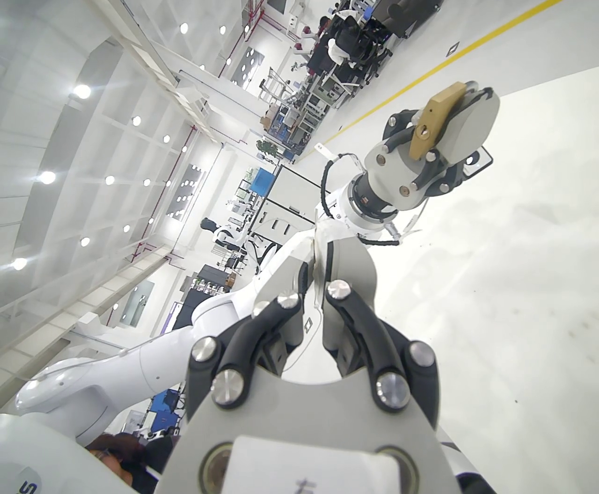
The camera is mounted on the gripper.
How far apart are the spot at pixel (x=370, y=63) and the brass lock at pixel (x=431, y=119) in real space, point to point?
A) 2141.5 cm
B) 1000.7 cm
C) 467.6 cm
C
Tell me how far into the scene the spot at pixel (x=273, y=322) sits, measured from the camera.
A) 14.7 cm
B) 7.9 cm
B
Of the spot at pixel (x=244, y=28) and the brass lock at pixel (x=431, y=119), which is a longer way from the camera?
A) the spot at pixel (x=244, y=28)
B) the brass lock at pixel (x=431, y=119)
A
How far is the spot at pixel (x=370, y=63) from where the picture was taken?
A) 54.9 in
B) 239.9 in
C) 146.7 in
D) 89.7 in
C
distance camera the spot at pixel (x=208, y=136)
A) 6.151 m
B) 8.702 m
A
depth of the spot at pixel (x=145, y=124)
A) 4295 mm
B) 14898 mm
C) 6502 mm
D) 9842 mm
A
